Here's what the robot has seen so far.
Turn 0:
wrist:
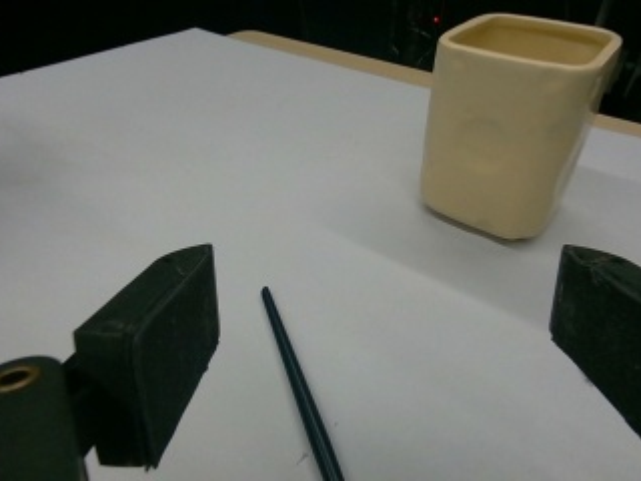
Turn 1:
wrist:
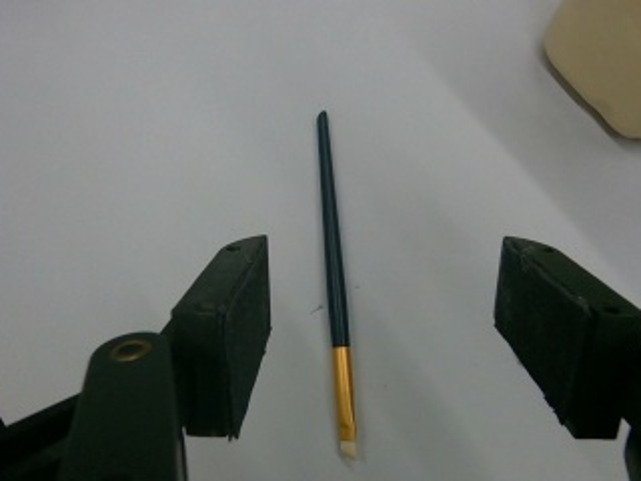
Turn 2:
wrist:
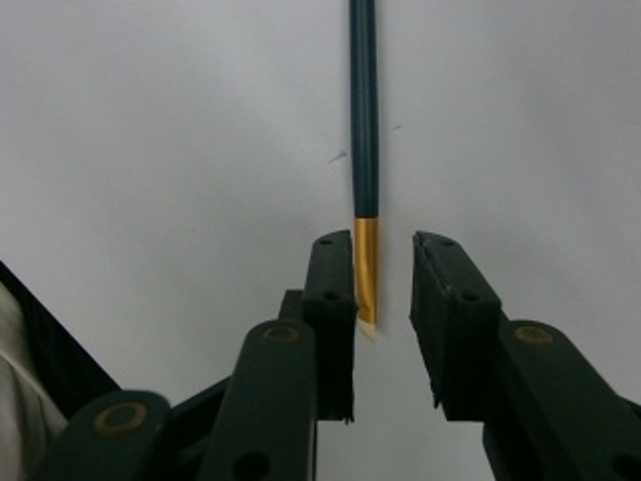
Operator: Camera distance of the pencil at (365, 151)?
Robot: approx. 12.5 cm
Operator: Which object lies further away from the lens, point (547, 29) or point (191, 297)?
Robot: point (191, 297)
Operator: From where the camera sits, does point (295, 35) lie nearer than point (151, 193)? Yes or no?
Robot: yes
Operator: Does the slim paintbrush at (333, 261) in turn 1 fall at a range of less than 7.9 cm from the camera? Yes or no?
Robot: no
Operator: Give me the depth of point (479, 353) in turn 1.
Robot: approx. 18.4 cm
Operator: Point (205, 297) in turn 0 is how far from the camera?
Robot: approx. 8.9 cm
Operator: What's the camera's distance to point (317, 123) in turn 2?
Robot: approx. 12.9 cm
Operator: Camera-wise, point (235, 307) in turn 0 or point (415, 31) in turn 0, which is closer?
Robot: point (235, 307) in turn 0
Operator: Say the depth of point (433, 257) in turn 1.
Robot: approx. 19.5 cm
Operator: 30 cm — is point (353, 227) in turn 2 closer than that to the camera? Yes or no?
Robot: yes
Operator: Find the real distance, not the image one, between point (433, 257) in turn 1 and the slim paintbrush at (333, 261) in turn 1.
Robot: approx. 4.6 cm
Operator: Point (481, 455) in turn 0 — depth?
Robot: approx. 17.1 cm
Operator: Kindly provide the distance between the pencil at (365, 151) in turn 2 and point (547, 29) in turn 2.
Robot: approx. 5.8 cm
